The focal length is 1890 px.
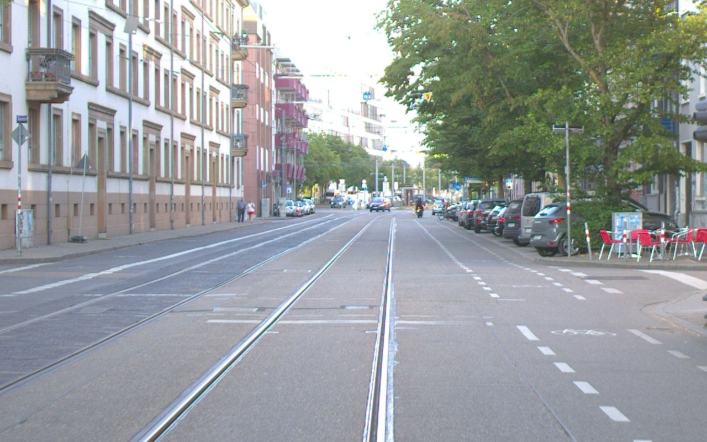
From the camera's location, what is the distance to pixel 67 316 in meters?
21.6

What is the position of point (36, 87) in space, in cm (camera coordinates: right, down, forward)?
(-888, -372, 5342)

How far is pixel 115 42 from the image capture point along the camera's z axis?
68299 millimetres

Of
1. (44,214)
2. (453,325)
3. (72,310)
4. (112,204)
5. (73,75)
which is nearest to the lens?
(453,325)

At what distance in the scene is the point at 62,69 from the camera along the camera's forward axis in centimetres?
5544

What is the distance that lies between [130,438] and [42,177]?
3775cm

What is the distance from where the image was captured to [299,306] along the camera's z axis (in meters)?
23.4

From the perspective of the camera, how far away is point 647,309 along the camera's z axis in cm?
2357

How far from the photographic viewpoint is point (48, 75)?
5515 cm

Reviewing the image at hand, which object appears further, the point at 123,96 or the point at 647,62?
the point at 123,96

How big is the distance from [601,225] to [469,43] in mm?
20938

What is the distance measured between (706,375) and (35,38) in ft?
133

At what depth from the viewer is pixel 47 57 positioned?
55220 millimetres

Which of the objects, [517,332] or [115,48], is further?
[115,48]

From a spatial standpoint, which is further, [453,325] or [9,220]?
[9,220]

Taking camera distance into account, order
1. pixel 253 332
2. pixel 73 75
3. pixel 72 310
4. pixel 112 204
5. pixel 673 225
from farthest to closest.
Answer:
pixel 112 204 → pixel 73 75 → pixel 673 225 → pixel 72 310 → pixel 253 332

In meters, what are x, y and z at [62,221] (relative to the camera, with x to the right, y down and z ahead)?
(-8.75, 0.02, 57.24)

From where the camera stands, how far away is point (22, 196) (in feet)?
169

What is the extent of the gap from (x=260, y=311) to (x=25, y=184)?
3075cm

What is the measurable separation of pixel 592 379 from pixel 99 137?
5151 cm

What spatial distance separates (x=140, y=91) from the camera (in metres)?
73.5

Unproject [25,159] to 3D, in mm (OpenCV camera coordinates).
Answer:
(-8935, -1645, 51844)

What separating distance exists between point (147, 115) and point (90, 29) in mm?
13733
